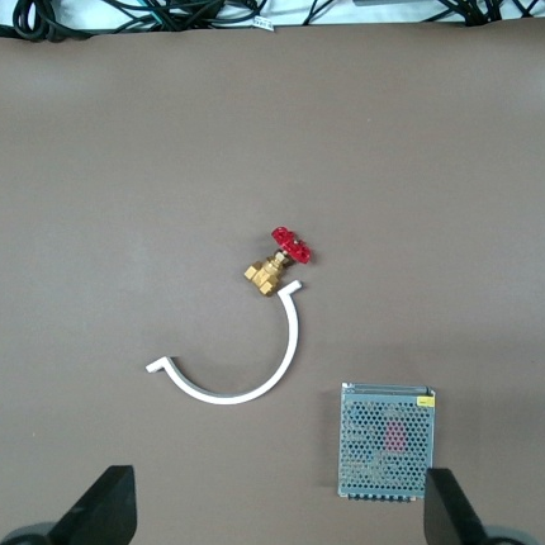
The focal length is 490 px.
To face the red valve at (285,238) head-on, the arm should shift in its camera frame up.
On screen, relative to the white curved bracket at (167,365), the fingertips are lower.
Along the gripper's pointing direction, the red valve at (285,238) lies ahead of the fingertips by 38 cm.
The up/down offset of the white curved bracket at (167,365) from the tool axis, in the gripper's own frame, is 4 cm down.
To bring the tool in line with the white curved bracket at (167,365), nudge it left.
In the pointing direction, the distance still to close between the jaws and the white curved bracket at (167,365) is 39 cm.
